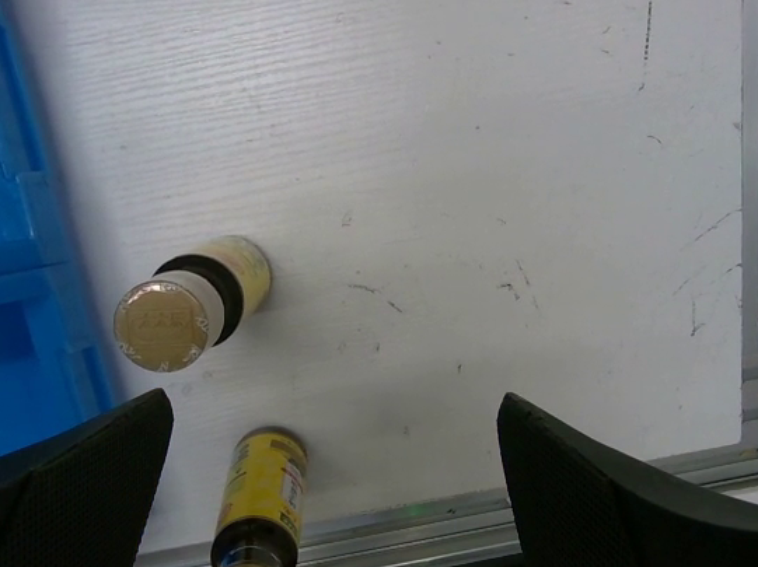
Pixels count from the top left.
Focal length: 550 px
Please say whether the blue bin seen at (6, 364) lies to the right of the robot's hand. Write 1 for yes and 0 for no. 0
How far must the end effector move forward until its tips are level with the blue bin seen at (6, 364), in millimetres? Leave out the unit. 102
